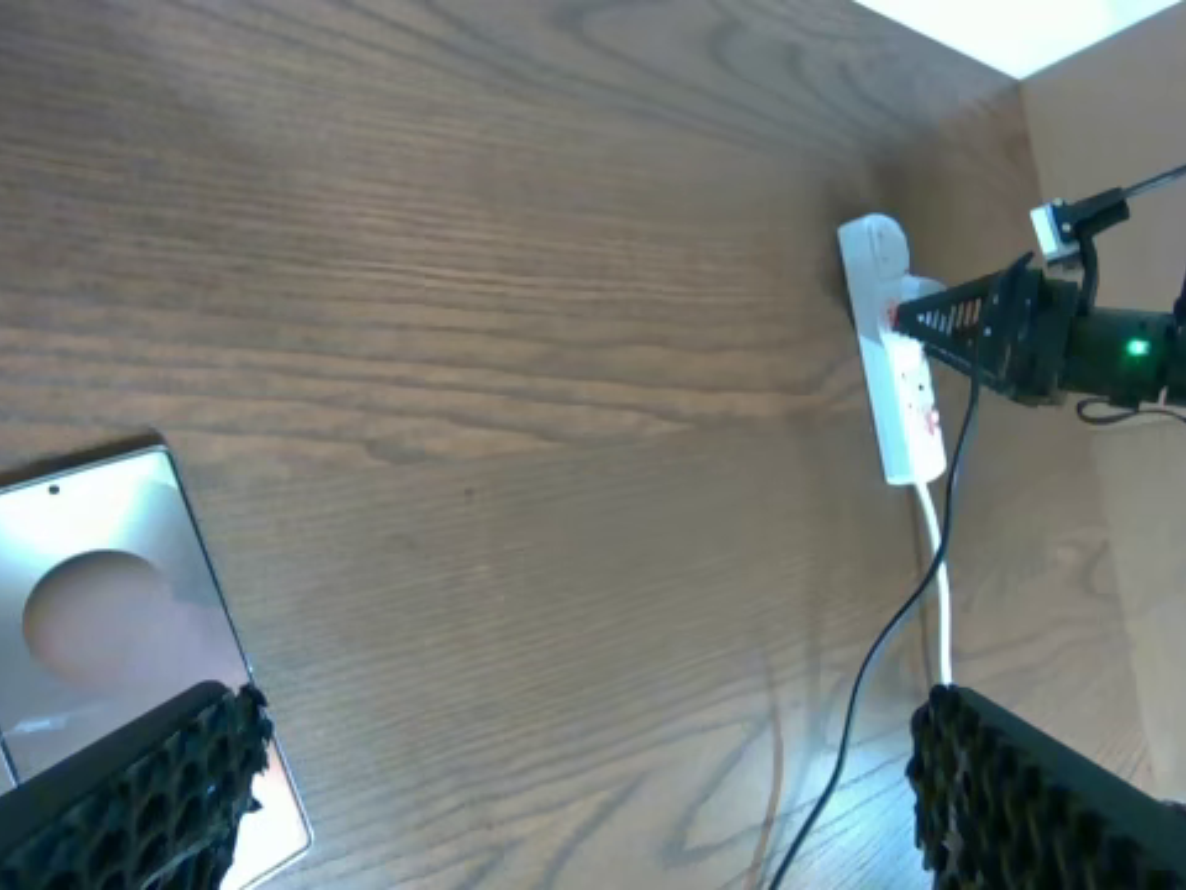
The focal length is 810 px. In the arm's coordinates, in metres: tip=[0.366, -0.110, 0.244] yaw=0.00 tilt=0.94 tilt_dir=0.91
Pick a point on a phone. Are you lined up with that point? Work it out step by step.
Phone: pixel (65, 552)
Spot straight below the gripper: (135, 664)
Gap right in the picture ≈ -0.027 m
Gap up in the picture ≈ 0.037 m
Picture right, in the arm's axes = (cos(yaw), sin(yaw)) = (cos(0.00), sin(0.00)) = (1.000, 0.000)
Picture up, in the arm's axes = (-sin(yaw), cos(yaw)) = (0.000, 1.000)
Move = gap right × picture right + gap up × picture up = -0.027 × (1.000, 0.000) + 0.037 × (0.000, 1.000) = (-0.027, 0.037) m
Goal = tip + move = (0.366, -0.110) + (-0.027, 0.037) = (0.339, -0.073) m
Length of the move = √((-0.027)² + 0.037²) = 0.046 m
Lined up (within 0.02 m)? 0.046 ≥ 0.02, so no
